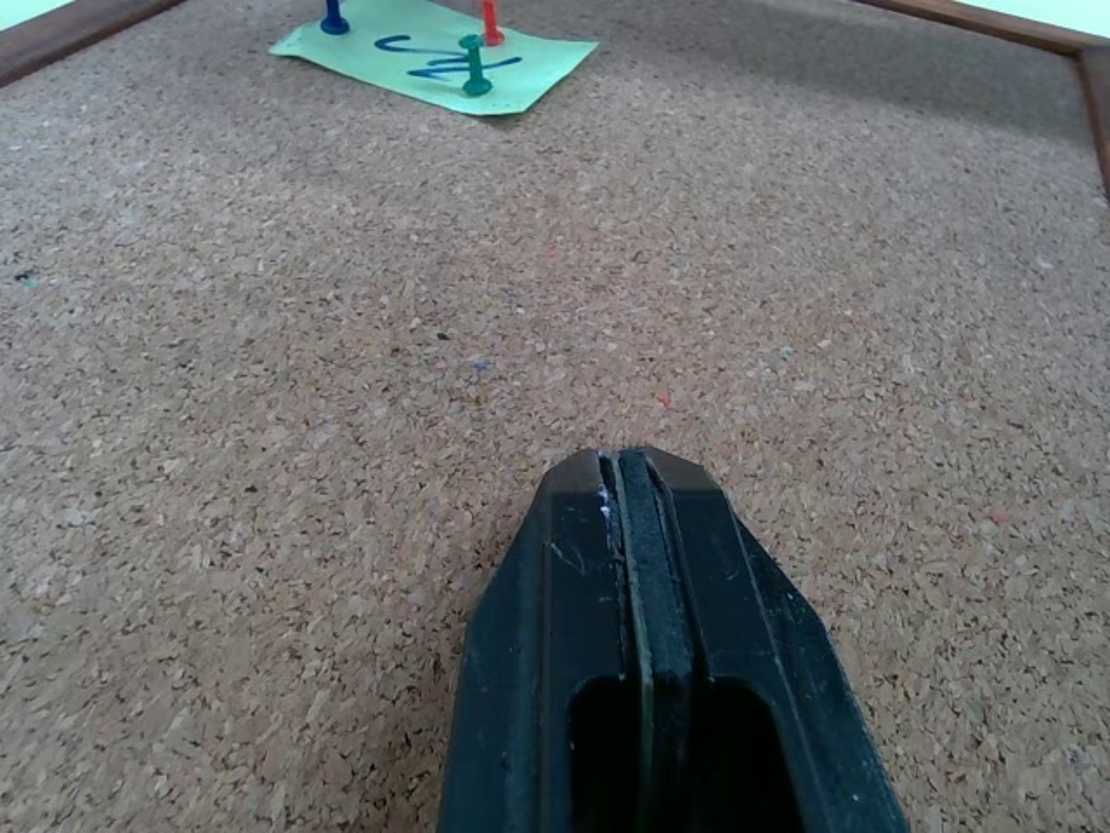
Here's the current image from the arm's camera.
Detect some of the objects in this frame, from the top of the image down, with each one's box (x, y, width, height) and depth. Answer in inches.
green paper note: [271, 0, 326, 116], 7.6 in
green push pin: [460, 35, 33, 62], 7.0 in

